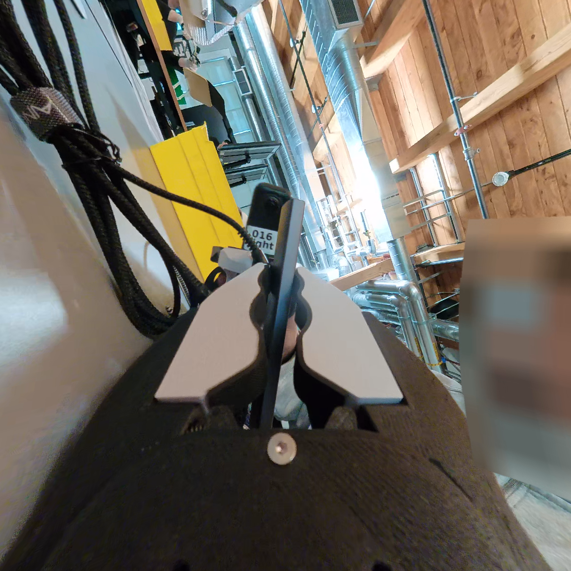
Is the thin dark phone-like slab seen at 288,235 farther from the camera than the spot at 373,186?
No.
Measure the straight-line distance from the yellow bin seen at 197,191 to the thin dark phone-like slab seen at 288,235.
About 36.3 centimetres.
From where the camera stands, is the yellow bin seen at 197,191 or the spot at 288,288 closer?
The spot at 288,288.
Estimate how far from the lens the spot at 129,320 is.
About 12.2 centimetres.
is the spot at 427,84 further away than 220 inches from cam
No.
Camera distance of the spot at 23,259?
About 7.4 centimetres.
